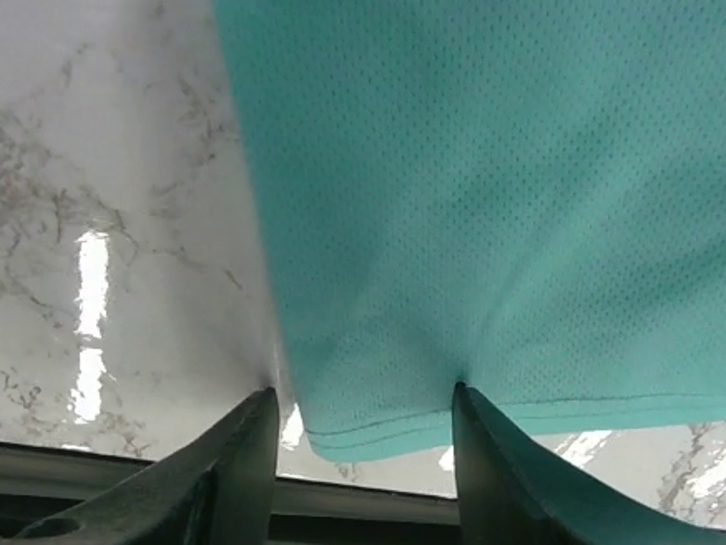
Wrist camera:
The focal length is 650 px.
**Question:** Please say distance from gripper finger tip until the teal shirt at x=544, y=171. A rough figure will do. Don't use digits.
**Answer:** Seven centimetres

